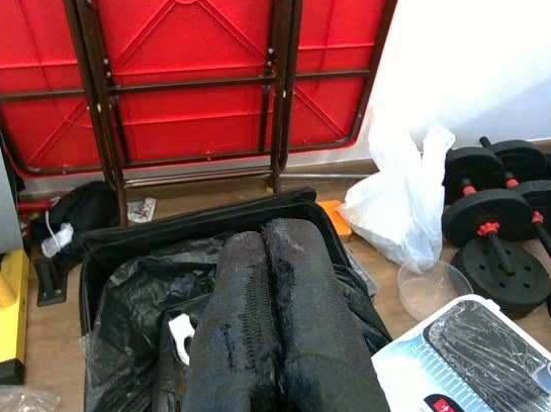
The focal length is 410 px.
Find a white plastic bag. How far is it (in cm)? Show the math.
Pixel: (393, 209)
Endpoints: (386, 257), (402, 129)
Apparent size = √((402 − 386)² + (257 − 129)²) = 129 px
True size ≈ 34.2 cm
Distance = focal length × true size ÷ apparent size = 410 × 34.2 ÷ 129 = 108.7 cm
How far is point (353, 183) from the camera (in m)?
1.27
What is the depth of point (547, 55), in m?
1.15
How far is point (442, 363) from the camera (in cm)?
54.5
